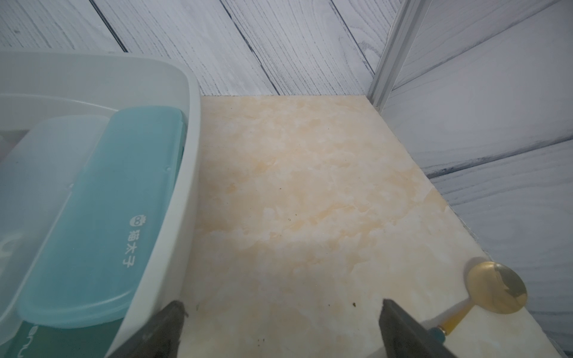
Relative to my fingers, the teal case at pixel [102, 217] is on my left.
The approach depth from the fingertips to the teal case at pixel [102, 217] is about 5.8 cm.
